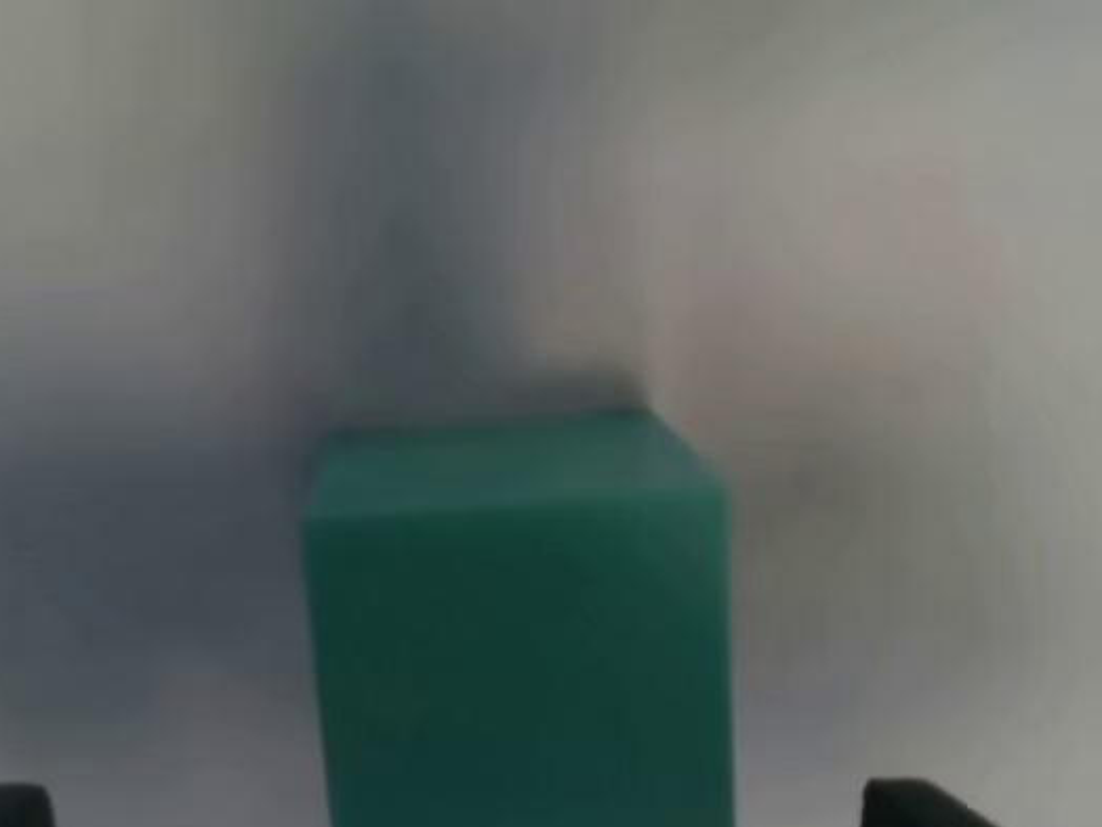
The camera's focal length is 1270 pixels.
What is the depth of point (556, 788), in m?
0.123
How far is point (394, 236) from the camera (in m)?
0.133
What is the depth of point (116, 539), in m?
0.143
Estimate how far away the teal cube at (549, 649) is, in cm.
12.0
